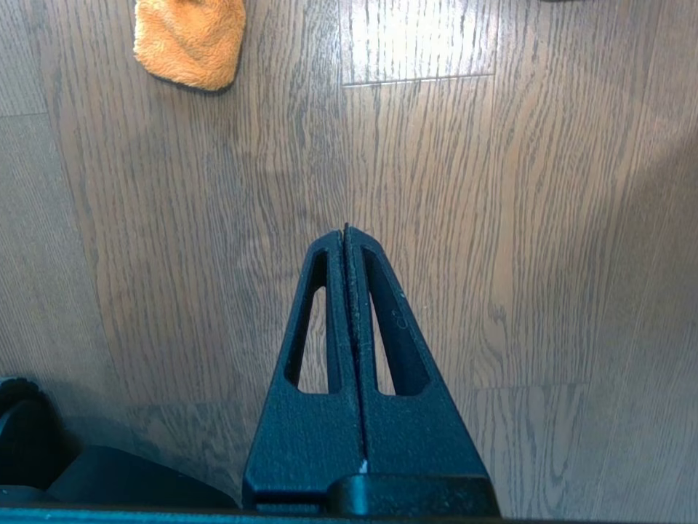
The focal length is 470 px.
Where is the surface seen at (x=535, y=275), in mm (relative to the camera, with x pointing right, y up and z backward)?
(167, -12, -442)

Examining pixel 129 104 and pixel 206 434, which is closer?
pixel 129 104

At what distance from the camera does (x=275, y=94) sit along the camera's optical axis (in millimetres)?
373

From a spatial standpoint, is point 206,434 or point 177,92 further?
point 206,434

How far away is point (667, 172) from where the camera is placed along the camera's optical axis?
41.3 centimetres

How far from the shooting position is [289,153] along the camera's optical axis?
1.282 ft

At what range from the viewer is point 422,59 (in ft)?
1.211

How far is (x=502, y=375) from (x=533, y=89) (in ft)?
0.875

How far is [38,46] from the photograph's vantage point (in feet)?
1.151

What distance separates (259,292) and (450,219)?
18.4cm

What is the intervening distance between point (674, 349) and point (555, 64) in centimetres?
29.9

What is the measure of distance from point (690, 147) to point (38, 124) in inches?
21.14

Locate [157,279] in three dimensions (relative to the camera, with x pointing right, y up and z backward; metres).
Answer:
(-0.180, -0.016, -0.428)

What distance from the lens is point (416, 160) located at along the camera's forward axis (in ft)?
1.305

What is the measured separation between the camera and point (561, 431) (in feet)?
1.675

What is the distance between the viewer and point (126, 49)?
1.166ft

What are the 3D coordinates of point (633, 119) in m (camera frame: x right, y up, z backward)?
(0.225, 0.113, -0.395)

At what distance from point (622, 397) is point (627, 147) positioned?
25.2 cm

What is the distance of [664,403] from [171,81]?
0.557m

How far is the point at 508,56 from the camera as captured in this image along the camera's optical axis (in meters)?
0.372
